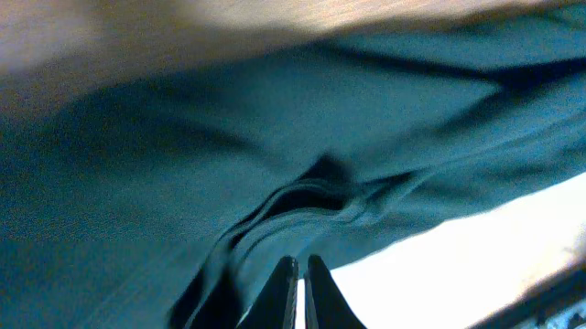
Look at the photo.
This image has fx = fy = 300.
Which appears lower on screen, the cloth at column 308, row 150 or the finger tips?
The finger tips.
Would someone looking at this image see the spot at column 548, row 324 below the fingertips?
Yes.
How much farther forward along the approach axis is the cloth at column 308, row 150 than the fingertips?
3.9 inches.
